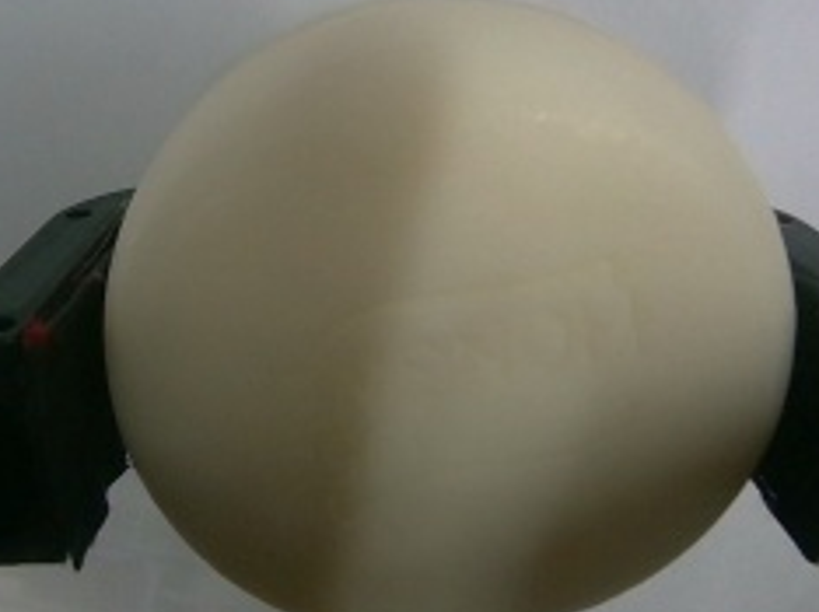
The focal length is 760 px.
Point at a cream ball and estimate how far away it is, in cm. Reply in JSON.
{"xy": [453, 309], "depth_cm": 6.9}
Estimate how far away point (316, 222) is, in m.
0.069
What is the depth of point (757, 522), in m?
0.128
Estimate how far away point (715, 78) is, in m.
0.108
